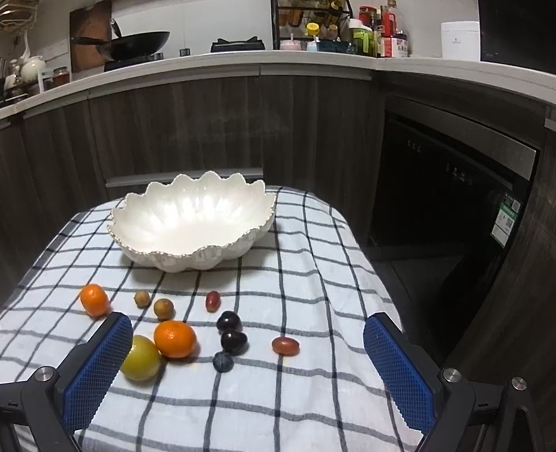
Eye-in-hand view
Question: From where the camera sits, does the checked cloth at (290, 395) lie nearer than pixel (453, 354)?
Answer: yes

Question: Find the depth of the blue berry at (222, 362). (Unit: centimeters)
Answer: about 25.6 centimeters

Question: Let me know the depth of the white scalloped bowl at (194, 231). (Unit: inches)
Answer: about 19.3 inches

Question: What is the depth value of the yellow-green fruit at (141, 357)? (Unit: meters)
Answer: about 0.223 meters

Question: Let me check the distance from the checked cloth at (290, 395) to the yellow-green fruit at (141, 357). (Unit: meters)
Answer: about 0.146 meters

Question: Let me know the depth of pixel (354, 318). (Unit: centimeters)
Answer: about 31.6 centimeters

